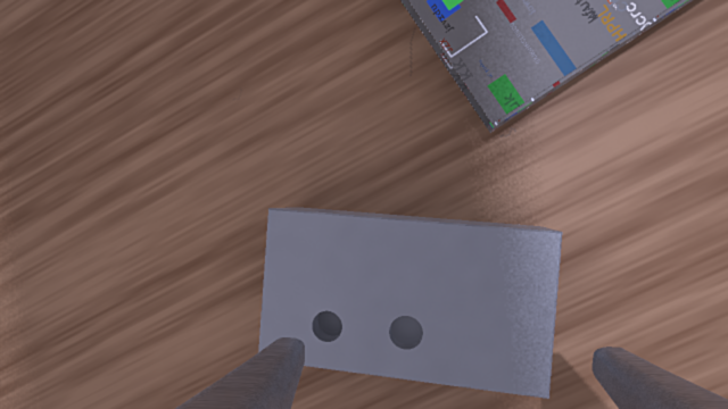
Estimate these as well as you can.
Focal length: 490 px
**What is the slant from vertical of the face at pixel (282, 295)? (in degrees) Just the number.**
90

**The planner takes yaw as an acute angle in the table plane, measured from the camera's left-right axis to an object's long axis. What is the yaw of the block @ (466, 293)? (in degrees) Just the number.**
4

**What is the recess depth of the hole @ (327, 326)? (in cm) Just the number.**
0.7

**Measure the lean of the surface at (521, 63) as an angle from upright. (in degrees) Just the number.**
90

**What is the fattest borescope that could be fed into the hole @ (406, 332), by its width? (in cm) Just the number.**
1.0

